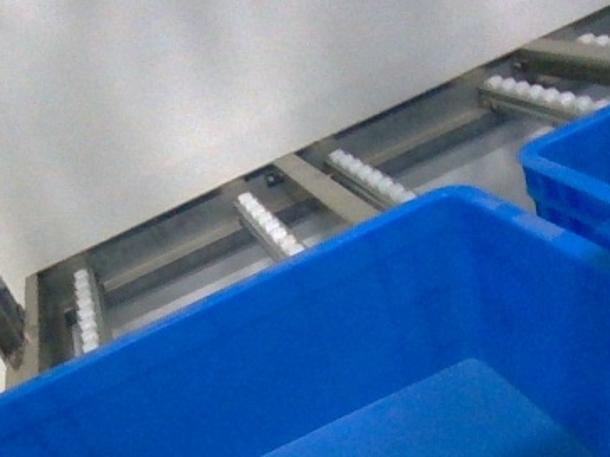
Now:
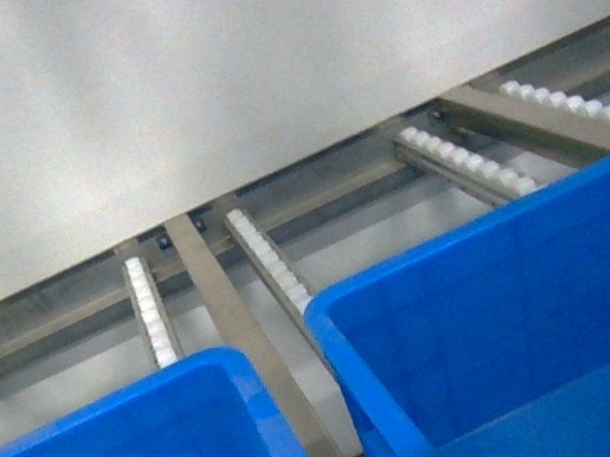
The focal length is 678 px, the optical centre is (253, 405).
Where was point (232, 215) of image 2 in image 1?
[335, 155]
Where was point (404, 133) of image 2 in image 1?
[489, 81]
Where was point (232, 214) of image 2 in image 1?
[335, 153]
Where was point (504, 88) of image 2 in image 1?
[581, 39]
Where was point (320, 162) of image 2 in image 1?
[412, 107]
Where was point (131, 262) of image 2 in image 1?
[244, 197]
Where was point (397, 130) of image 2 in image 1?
[481, 79]
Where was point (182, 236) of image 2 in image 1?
[294, 169]
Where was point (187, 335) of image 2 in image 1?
hidden
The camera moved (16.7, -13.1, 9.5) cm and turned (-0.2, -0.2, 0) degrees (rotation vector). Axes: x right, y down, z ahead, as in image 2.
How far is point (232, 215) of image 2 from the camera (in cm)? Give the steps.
Match in image 1: (335, 155)
Lens distortion: small
Corrected for the turn = (335, 155) rotated by (0.2, 0.2, 0) degrees = (338, 152)
Parallax in x = 338 - 232 = 106 px
Pixels from centre = 338 - 253 = 85 px
Depth = (focal length · move right - pixels from centre · move ahead) / parallax = (678 · 16.7 - 85 · 9.5) / 106 = (11322.6 - 807.5) / 106 = 10515.1 / 106 = 99.2 cm
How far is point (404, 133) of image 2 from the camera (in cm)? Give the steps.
Match in image 1: (489, 81)
Lens distortion: small
Corrected for the turn = (489, 81) rotated by (0.2, 0.2, 0) degrees = (492, 78)
Parallax in x = 492 - 404 = 88 px
Pixels from centre = 492 - 253 = 239 px
Depth = (focal length · move right - pixels from centre · move ahead) / parallax = (678 · 16.7 - 239 · 9.5) / 88 = (11322.6 - 2270.5) / 88 = 9052.1 / 88 = 102.9 cm
